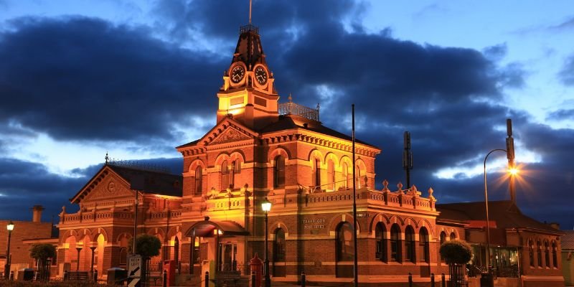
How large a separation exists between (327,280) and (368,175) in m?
13.6

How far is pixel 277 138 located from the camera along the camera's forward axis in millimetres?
49844

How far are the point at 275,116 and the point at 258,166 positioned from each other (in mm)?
6454

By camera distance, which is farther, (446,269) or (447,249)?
(446,269)

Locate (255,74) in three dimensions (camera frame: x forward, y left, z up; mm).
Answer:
(54906, 2636, 5717)

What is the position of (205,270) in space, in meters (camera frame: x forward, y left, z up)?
(38.94, 4.77, -7.46)

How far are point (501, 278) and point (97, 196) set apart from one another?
38.6m

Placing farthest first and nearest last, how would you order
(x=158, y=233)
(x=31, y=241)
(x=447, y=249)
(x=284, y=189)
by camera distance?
(x=31, y=241) > (x=158, y=233) > (x=284, y=189) > (x=447, y=249)

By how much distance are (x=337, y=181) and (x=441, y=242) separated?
30.8 feet

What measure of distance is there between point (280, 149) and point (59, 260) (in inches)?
1007

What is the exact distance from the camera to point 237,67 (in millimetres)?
55500

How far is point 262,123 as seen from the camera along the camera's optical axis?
5388cm

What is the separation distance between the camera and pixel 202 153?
55.8m

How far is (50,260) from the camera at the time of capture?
193ft

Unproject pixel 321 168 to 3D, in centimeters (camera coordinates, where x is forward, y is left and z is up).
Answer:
(5062, -265, -194)

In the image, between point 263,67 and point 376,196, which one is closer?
point 376,196

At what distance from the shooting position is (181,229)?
178ft

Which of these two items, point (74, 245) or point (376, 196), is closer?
point (376, 196)

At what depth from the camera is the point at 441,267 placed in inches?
1944

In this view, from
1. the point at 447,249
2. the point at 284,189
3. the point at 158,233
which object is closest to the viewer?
the point at 447,249

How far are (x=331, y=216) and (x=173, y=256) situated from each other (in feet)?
61.5

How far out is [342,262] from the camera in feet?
145

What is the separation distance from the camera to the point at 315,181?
165ft
